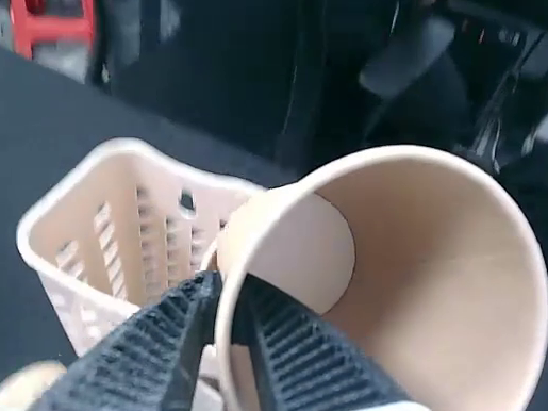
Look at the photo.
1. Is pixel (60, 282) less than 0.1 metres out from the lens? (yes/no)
no
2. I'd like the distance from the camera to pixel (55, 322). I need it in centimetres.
31.8 centimetres
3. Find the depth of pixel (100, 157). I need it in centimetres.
20.6 centimetres
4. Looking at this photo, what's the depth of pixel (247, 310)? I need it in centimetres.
11.1 centimetres
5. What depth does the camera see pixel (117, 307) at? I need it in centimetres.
16.9 centimetres
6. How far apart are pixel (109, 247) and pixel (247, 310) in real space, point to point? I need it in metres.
0.143 metres
